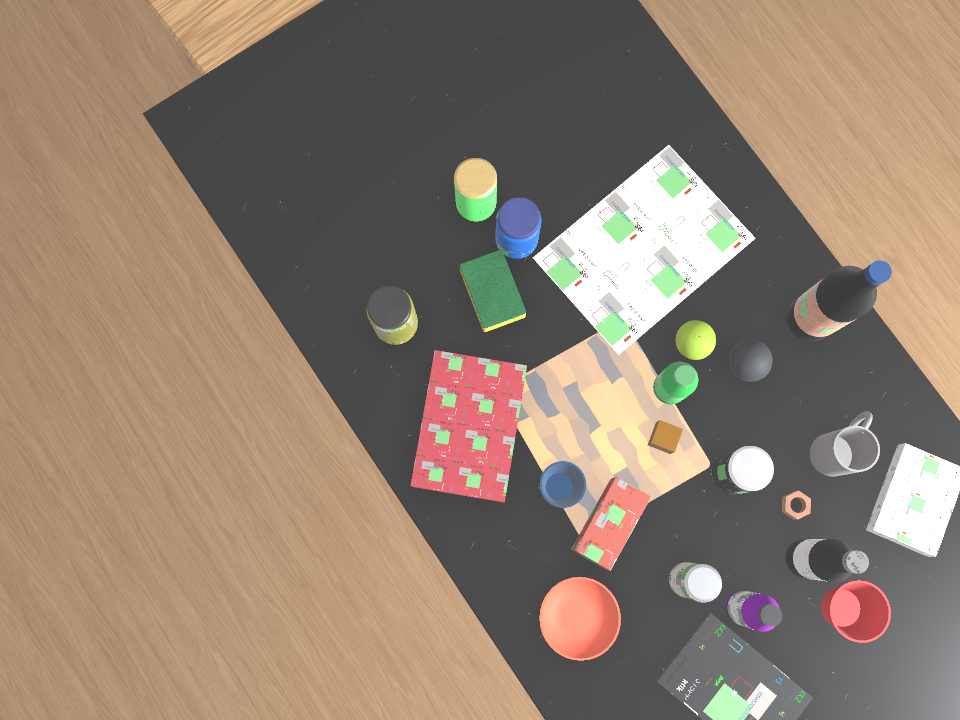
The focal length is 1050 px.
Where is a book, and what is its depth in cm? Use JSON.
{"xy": [731, 679], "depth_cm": 157.5}
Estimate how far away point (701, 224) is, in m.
1.706
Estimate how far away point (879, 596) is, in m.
1.537
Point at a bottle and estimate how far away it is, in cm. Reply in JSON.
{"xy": [675, 383], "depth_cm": 155.2}
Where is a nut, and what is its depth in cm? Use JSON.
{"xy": [804, 502], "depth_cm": 161.7}
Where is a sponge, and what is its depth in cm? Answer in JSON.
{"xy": [492, 290], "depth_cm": 165.3}
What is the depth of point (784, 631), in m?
1.599
